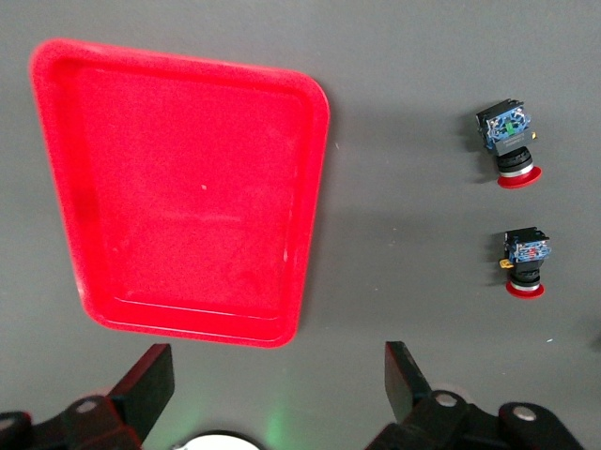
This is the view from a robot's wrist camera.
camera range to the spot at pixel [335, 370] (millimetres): 523
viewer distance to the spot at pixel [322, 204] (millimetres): 399
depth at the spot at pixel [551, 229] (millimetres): 403
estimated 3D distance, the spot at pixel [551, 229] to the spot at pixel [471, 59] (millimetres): 213
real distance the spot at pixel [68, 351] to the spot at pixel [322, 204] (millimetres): 435
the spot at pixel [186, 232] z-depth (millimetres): 421
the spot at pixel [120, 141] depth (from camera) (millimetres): 371
